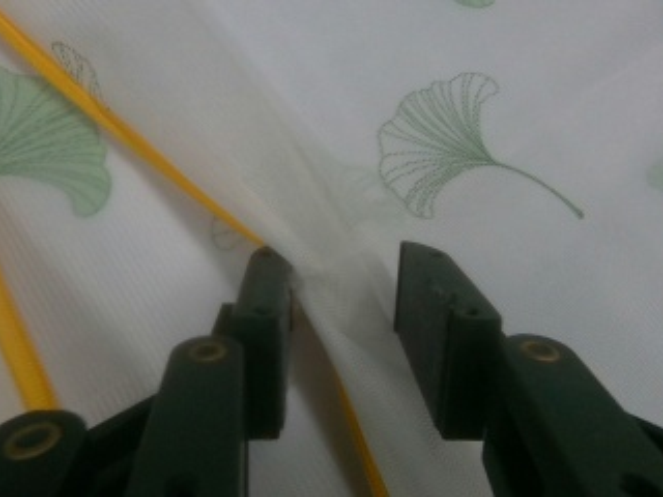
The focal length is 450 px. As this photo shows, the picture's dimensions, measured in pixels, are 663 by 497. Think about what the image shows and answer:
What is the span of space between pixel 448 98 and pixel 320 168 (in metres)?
0.058

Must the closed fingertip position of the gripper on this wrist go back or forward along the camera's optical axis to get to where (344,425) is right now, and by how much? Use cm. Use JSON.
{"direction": "back", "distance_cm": 2.3}

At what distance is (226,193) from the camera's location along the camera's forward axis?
9.7 cm

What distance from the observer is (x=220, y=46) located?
0.116 m

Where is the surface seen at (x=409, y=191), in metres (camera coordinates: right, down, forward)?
(0.021, -0.015, 0.123)

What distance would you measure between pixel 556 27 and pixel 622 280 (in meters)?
0.087

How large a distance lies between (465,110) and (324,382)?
0.299 feet

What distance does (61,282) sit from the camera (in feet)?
0.280

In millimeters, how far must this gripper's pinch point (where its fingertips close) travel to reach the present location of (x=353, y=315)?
19

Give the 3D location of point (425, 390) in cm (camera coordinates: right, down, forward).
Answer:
(1.6, 2.5, 8.0)

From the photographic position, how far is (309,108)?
12.6cm

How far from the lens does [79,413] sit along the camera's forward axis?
0.082m

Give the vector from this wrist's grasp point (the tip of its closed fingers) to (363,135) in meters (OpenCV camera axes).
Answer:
(0.007, -0.040, 0.014)

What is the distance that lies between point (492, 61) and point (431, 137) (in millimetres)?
38

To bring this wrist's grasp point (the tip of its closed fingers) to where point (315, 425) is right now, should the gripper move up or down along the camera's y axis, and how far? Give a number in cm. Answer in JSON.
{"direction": "down", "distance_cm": 2.6}

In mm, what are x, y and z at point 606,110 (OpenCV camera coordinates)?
(85, -43, 145)

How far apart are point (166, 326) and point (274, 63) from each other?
0.082m

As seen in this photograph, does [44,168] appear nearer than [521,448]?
No

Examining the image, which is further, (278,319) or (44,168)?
(44,168)

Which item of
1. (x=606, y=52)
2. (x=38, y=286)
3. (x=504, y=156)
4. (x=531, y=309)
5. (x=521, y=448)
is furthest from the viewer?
(x=606, y=52)

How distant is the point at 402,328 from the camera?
0.092 m

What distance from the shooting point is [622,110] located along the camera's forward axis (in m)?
0.147

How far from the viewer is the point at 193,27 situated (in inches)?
4.35

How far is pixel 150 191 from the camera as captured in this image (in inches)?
3.75

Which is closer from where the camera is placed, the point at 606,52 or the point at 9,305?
the point at 9,305

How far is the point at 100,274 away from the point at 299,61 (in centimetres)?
8.3

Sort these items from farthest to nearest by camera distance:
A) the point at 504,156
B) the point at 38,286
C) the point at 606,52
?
the point at 606,52 → the point at 504,156 → the point at 38,286
